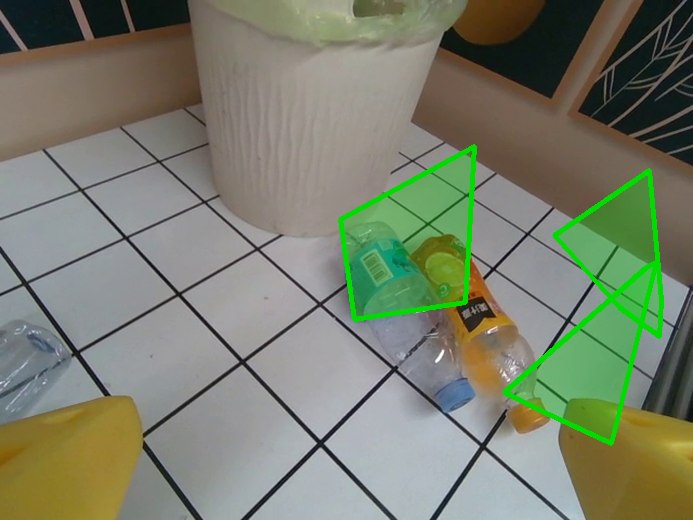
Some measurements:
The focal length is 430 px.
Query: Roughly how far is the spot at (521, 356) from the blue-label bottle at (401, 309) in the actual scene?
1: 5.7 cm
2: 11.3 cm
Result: 2
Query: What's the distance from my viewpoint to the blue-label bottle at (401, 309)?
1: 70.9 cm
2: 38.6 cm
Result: 2
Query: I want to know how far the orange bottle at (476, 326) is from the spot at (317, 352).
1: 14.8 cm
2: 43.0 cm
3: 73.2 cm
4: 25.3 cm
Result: 1
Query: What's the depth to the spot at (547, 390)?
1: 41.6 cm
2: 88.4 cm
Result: 1
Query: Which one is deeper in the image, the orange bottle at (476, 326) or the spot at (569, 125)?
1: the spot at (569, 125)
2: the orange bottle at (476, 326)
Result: 1
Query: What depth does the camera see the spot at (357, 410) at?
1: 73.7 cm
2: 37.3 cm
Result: 2
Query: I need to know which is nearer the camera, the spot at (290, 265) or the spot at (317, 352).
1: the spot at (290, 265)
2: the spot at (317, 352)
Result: 2
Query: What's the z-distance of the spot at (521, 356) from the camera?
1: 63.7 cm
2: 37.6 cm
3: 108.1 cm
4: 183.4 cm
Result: 2
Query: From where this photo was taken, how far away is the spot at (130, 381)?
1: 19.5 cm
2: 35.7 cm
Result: 2
